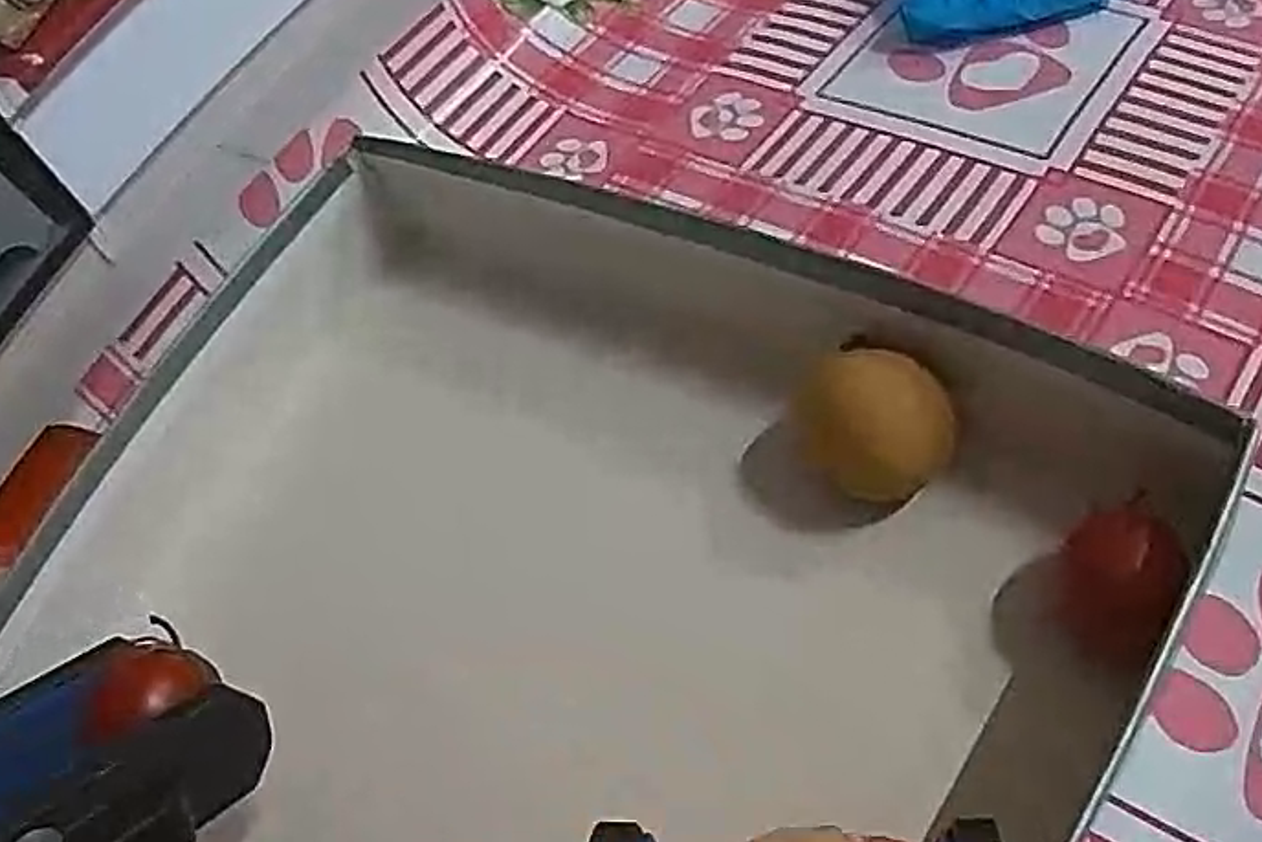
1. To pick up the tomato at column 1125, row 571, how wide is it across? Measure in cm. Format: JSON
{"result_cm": 2.1}
